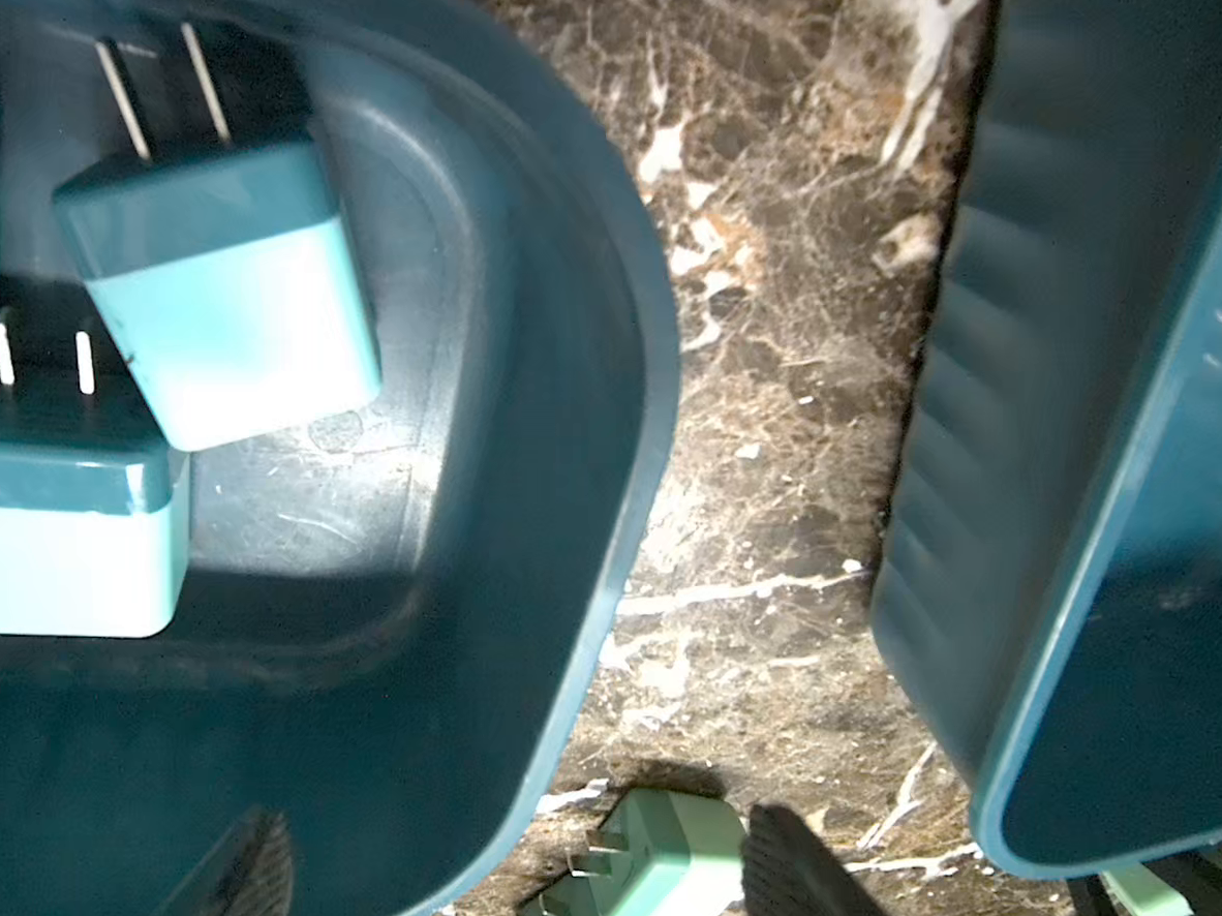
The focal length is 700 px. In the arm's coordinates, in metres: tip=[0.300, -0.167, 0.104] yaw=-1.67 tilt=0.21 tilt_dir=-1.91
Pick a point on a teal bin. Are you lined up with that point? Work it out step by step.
Teal bin: at (1194, 610)
Going straight down, the gripper lands at: (441, 504)
Gap right in the image ≈ 0.246 m
Gap up in the image ≈ -0.067 m
Image right, in the arm's axes = (cos(yaw), sin(yaw)) = (cos(-1.67), sin(-1.67)) = (-0.099, -0.995)
Image up, in the arm's axes = (-sin(yaw), cos(yaw)) = (0.995, -0.099)
Move = gap right × image right + gap up × image up = 0.246 × (-0.099, -0.995) + (-0.067) × (0.995, -0.099) = (-0.091, -0.238) m
Goal = tip + move = (0.300, -0.167) + (-0.091, -0.238) = (0.209, -0.405) m
Distance to move = √((-0.091)² + (-0.238)²) = 0.255 m
Lined up (within 0.02 m)? 0.255 ≥ 0.02, so no
